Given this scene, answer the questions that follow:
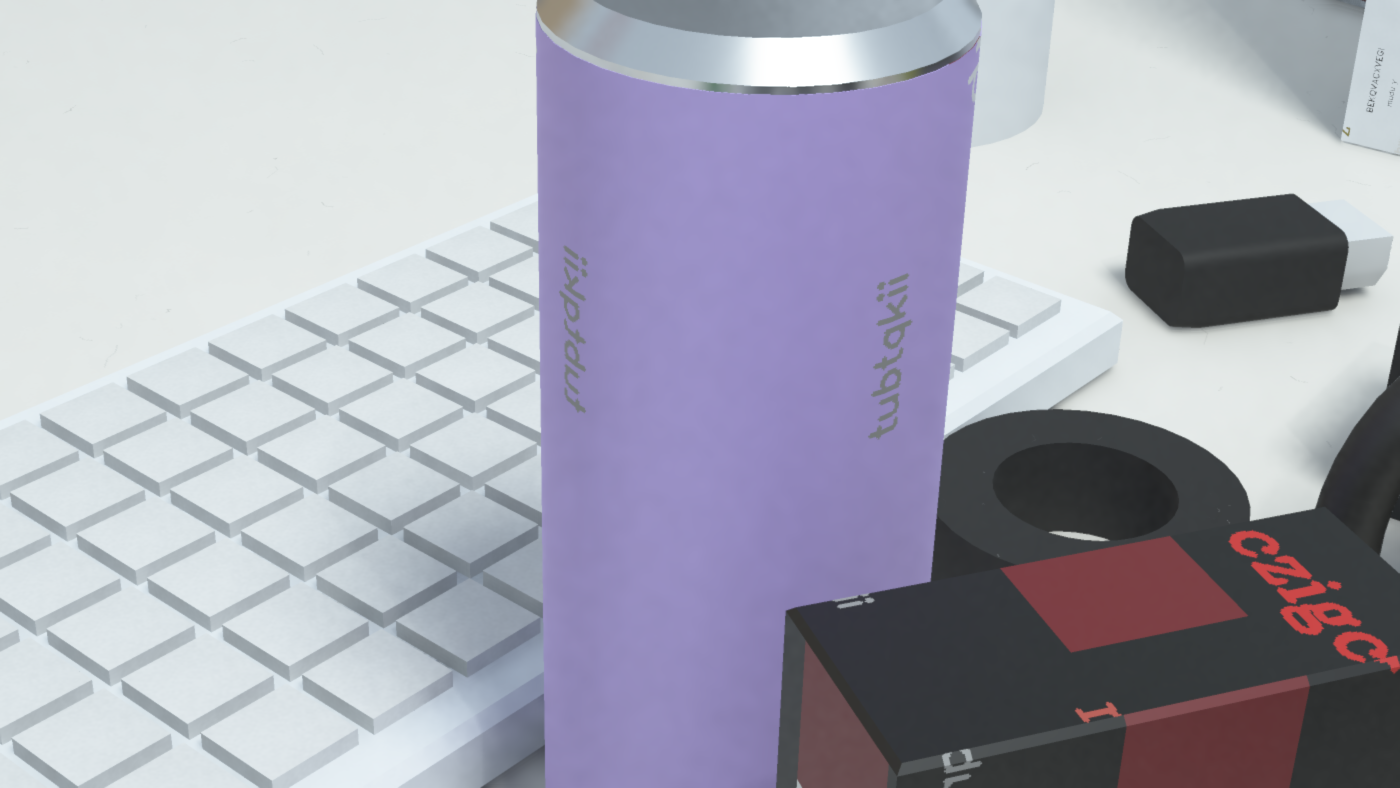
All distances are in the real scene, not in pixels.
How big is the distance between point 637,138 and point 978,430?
0.16 m

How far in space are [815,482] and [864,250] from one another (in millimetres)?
31

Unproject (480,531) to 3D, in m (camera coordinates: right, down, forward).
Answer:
(-0.037, 0.023, 0.364)

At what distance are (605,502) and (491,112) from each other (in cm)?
31.4

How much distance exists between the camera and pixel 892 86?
0.788ft

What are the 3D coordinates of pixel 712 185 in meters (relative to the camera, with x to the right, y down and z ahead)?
(0.001, -0.023, 0.242)

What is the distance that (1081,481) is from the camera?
15.50 inches

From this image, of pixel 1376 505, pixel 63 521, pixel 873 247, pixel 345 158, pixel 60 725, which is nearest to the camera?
pixel 873 247

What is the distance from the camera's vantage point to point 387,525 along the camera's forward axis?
367mm

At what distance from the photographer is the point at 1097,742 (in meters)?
0.21

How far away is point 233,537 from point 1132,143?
0.29 meters

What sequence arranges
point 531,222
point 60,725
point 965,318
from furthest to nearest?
1. point 531,222
2. point 965,318
3. point 60,725

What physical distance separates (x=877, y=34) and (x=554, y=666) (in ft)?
0.33

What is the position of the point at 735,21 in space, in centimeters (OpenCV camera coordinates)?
(0.4, -4.1, 24.2)

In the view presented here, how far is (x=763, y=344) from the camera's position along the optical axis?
0.825 ft

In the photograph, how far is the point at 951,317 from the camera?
0.27 meters

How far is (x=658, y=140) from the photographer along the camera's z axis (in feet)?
0.79

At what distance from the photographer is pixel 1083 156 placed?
553 mm

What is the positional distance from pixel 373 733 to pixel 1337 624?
150 mm

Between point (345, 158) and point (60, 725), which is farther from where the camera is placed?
point (345, 158)

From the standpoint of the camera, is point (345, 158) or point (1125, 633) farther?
point (345, 158)

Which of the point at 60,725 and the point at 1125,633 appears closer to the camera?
the point at 1125,633

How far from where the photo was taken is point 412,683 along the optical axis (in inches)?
12.87
